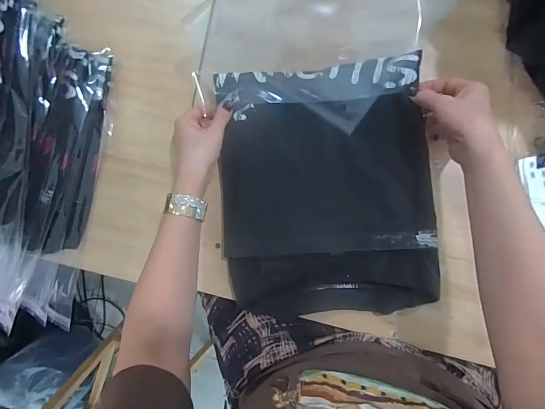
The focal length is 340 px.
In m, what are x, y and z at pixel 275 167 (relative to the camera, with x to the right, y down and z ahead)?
(0.003, -0.048, 0.453)

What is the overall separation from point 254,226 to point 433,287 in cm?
24.7

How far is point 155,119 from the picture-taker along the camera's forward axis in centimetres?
49.9

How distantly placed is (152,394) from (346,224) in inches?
11.80

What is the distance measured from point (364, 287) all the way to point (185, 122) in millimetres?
323

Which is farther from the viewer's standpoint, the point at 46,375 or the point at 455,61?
the point at 46,375

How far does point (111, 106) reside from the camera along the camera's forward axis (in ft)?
1.639

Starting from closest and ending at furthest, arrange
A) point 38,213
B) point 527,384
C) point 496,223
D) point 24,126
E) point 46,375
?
1. point 527,384
2. point 496,223
3. point 24,126
4. point 38,213
5. point 46,375

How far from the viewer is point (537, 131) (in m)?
0.453

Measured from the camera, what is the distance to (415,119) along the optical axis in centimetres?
43.9

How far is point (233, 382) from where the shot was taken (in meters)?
0.451

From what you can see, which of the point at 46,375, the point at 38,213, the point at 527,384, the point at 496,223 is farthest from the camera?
the point at 46,375

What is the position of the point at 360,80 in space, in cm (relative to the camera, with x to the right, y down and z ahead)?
(11.2, -15.8, 45.0)

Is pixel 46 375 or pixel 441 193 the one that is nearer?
pixel 441 193

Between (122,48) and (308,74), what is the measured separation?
0.277 m

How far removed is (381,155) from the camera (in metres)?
0.450

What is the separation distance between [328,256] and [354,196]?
87 mm

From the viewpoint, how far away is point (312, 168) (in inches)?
17.84

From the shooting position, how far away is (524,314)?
29.6cm

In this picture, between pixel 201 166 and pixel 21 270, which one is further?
pixel 21 270

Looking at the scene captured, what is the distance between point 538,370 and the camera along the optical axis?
0.271m

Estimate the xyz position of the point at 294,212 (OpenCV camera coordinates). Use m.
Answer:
(0.029, 0.012, 0.458)

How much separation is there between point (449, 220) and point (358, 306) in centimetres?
16.8
